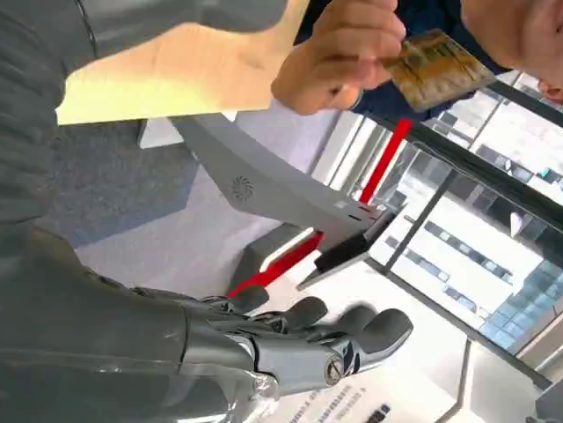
Q1. Can you tell how far the spot at pixel <544, 346> is from the camera?
A1. About 3.72 metres

Q2. Can you tell how far the spot at pixel <540, 342> is from the camera?
A2. About 3.73 metres

Q3. Can you tell how far the spot at pixel <502, 397> is from the camera?
A3. About 3.19 metres

Q4. Can you tell how far the spot at pixel <61, 156> is from the camera?
A4. About 1.35 metres

Q5. Can you tell how far the spot at pixel <294, 129> is from the camera?
A5. About 2.86 metres

Q6. Can you tell how far the spot at pixel <138, 176> is from the camera?
A6. About 1.74 metres

Q7. Estimate depth: the spot at pixel <348, 153>.
A7. About 3.99 metres

